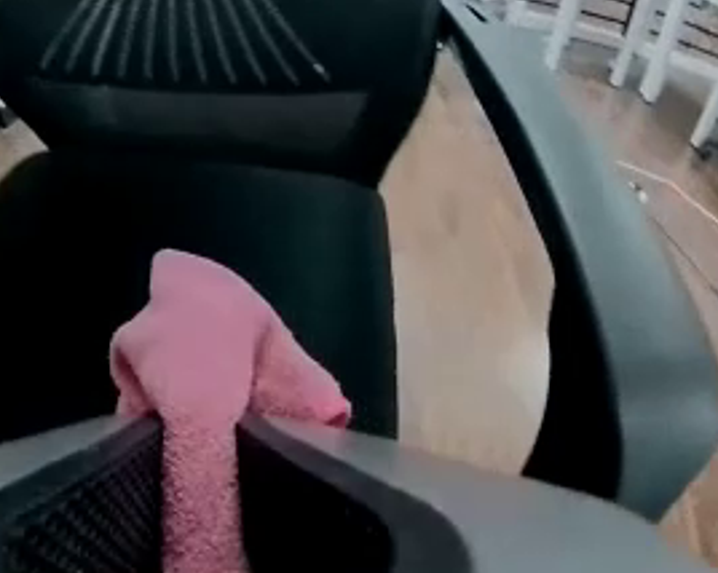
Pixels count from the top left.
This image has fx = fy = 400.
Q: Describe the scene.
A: A pink cloth hangs between dark gripper jaws with grey edges, over the seat of a black office chair. A curved grey and black piece runs down the right side. Behind it are a wood-look floor, some white legs and a thin cable.
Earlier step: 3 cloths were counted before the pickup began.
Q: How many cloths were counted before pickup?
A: 3 cloths
Q: The seat located at <87, 301> from the cloth located at <210, 341>, distance? I need it in inches. Reply in plain English.
A: The seat located at <87, 301> and the cloth located at <210, 341> are 11.3 inches apart.
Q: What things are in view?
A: Pink cloth, black chair, gripper, floor, white legs, cable
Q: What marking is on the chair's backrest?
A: Light lines fanning out
Q: From the camera, how far is the point at <288, 54>? I need it in inches. Reply in plain English.
A: The depth at the point at <288, 54> is 12.8 inches.
